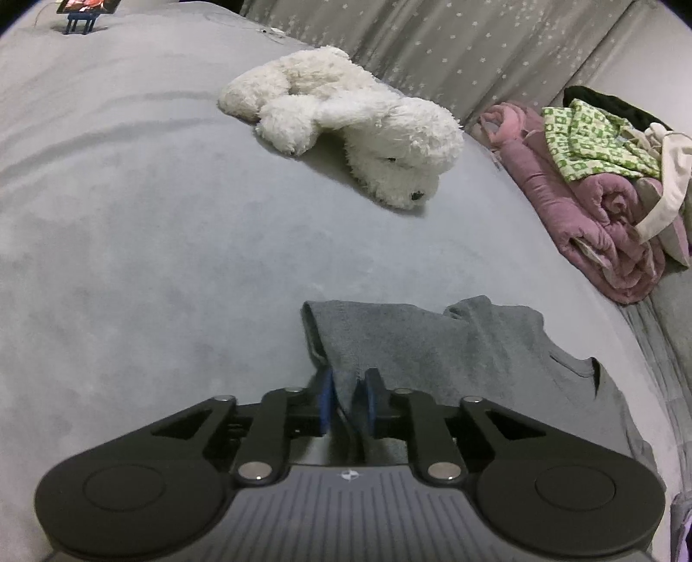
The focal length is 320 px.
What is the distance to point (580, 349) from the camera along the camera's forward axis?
39.0 cm

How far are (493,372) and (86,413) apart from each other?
0.251 metres

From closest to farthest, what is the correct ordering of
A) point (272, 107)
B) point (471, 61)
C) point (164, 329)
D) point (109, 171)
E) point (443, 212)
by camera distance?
point (164, 329) → point (109, 171) → point (272, 107) → point (443, 212) → point (471, 61)

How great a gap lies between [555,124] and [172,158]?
114.9 cm

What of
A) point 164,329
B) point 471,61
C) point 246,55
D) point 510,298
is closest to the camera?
point 164,329

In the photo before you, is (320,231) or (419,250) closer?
(320,231)

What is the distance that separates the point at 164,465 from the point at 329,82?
388 millimetres

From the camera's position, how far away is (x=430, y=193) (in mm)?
348

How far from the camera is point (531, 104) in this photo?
170.3 centimetres

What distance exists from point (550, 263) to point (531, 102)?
1949mm

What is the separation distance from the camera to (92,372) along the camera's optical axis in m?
0.102

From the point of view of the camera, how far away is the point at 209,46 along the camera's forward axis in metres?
0.445

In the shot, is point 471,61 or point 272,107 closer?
point 272,107

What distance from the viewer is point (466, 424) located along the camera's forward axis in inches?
3.33

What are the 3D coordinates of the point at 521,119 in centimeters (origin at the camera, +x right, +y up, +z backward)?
(101.1, 104.9, -146.3)

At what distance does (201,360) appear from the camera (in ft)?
0.443

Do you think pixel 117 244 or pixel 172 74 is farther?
pixel 172 74

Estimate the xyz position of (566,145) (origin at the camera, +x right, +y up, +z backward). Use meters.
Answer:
(0.673, 0.476, -0.741)

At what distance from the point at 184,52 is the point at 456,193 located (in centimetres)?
53.0

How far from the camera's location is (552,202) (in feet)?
2.476

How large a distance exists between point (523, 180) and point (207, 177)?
3.389ft

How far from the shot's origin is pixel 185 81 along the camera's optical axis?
0.297 metres

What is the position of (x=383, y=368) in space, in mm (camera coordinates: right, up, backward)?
(19, -37, -170)
